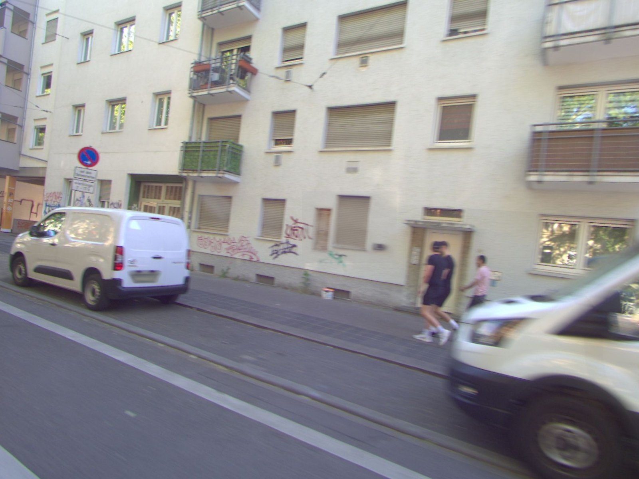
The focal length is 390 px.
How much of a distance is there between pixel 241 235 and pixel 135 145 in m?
6.78

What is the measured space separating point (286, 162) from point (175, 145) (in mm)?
5214

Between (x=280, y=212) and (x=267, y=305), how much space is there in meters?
4.21

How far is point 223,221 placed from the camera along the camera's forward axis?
45.3 ft

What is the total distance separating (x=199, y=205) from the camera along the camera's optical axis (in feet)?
47.4

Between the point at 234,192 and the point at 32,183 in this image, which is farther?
the point at 32,183

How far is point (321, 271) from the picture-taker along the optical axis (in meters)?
11.6

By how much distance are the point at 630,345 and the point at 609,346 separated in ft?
0.46

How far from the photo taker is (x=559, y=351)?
3.18m

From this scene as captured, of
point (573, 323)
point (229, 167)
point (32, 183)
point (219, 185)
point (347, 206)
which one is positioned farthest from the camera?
point (32, 183)

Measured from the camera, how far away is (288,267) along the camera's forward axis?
12165mm

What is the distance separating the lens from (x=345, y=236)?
11.5m

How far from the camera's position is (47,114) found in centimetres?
2023

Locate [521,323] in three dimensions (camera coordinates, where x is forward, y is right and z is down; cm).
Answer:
(342, 171, 69)

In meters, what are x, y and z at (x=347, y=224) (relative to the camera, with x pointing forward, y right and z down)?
(11.49, 0.79, -0.43)

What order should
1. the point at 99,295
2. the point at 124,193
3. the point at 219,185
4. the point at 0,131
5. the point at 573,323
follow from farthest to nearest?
the point at 0,131 > the point at 124,193 > the point at 219,185 > the point at 99,295 > the point at 573,323

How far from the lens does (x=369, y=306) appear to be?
10.6m

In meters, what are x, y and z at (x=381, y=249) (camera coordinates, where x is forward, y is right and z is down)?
(10.73, 1.65, 0.27)

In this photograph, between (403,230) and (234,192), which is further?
(234,192)

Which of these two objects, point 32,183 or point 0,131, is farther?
point 32,183

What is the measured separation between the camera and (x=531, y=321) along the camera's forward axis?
3297mm

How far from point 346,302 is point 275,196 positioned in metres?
4.15

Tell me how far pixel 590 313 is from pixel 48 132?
2416 cm
